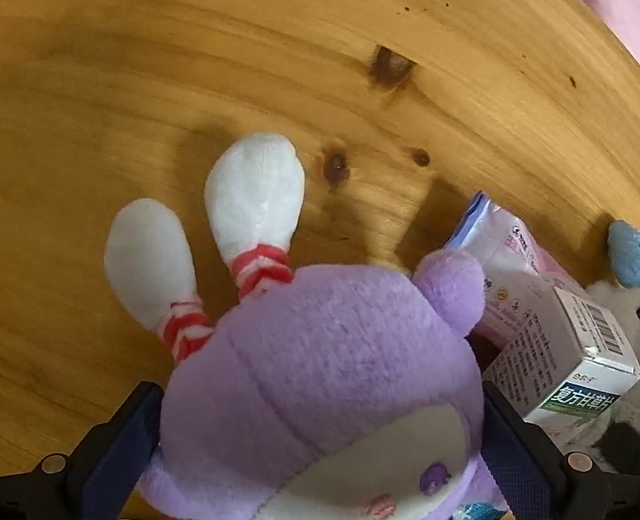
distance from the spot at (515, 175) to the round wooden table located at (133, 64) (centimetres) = 16.1
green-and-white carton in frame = true
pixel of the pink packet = (507, 260)
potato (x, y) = not visible
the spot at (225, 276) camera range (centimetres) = 12.0
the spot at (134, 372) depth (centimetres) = 11.5
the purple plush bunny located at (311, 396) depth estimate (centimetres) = 6.9
